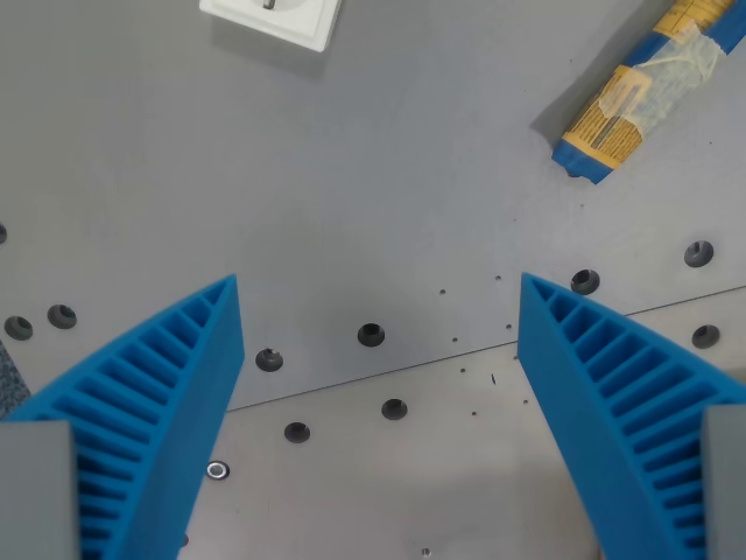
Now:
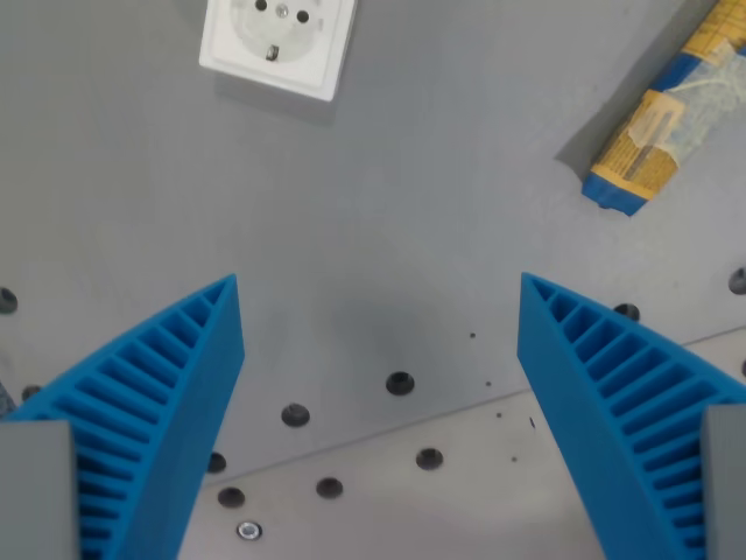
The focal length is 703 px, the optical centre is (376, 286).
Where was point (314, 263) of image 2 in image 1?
[296, 212]
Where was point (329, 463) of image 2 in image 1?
[297, 408]
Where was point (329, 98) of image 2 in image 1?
[321, 49]
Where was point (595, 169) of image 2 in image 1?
[565, 137]
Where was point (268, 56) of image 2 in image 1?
[265, 5]
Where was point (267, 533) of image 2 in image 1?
[234, 473]
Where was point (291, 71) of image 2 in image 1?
[287, 20]
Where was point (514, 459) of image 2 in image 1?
[475, 413]
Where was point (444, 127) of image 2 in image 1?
[428, 88]
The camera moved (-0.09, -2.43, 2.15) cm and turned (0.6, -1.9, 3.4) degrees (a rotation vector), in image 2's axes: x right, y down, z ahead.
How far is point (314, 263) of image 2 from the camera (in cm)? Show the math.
Same point in image 1: (296, 212)
Lens distortion: small
Without the rotation = (296, 212) rotated by (-0.6, 1.9, -3.4) degrees = (316, 224)
Shift in y = 224 - 263 = -39 px
Pixels from centre = 224 - 286 = -62 px
Depth = (focal length * move down - pixels from centre * move ahead) / shift = (703 * (-2.43) - (-62) * 2.15) / (-39) = (-1708.29 - (-133.3)) / (-39) = -1574.99 / (-39) = 40.4 cm
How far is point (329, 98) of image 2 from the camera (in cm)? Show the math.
Same point in image 1: (321, 49)
Lens distortion: small
Without the rotation = (321, 49) rotated by (-0.6, 1.9, -3.4) degrees = (331, 61)
Shift in y = 61 - 98 = -37 px
Pixels from centre = 61 - 286 = -225 px
Depth = (focal length * move down - pixels from centre * move ahead) / shift = (703 * (-2.43) - (-225) * 2.15) / (-37) = (-1708.29 - (-483.75)) / (-37) = -1224.54 / (-37) = 33.1 cm
